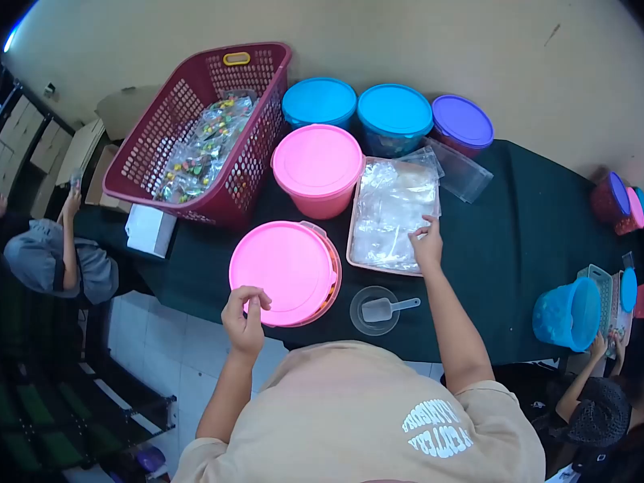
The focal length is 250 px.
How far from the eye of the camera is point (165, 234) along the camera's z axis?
72.6 centimetres

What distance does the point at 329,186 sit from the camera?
0.546m

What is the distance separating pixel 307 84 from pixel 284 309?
0.617 m

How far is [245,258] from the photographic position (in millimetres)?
481

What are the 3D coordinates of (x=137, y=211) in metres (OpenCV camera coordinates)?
(-0.741, -0.121, 0.784)

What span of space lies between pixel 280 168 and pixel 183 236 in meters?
0.436

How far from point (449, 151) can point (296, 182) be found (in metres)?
0.450

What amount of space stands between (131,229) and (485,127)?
1.331m

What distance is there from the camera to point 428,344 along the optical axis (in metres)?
0.517

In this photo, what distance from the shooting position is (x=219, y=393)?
1.078 ft

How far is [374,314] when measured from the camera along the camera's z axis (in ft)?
1.968

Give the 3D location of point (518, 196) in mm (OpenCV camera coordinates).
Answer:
(667, -158, 634)

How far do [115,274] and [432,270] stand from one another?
111.9 cm

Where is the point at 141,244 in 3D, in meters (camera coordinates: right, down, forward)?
(-0.668, 0.010, 0.732)

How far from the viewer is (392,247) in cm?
62.6

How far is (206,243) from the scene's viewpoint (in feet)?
2.336

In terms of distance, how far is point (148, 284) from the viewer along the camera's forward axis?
715 mm
